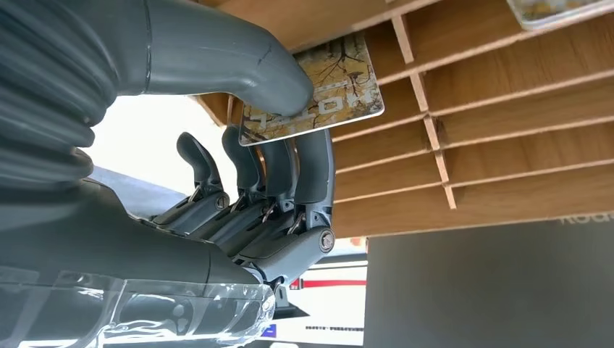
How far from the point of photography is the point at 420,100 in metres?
0.137

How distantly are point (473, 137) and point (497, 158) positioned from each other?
27 mm

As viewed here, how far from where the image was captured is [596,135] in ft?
0.485

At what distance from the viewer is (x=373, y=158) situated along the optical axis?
0.564 feet

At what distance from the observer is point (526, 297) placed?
0.735 ft

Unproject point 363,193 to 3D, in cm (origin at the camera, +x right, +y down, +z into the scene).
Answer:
(3.6, 1.0, 19.4)

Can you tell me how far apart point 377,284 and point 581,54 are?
8.17 inches

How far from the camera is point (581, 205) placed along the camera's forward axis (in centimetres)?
16.4

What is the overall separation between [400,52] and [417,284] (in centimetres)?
19.3

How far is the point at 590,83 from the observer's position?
13.6 cm

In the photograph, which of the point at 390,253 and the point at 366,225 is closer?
the point at 366,225

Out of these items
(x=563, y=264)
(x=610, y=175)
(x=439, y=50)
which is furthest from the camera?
(x=563, y=264)

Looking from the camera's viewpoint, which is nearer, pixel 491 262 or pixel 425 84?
pixel 425 84

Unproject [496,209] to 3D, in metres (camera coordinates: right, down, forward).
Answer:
(0.111, 0.018, 0.181)

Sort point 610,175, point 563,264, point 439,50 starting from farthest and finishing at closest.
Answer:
1. point 563,264
2. point 610,175
3. point 439,50

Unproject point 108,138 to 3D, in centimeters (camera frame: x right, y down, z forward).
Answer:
(-23.4, -4.7, 36.5)

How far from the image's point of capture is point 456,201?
7.57 inches

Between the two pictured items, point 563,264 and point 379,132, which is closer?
point 379,132

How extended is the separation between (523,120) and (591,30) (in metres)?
0.039

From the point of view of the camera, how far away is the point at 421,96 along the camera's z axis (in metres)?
0.136

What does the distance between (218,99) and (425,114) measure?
0.351 ft

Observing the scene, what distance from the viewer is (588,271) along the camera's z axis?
0.218 metres

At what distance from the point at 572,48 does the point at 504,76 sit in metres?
0.025
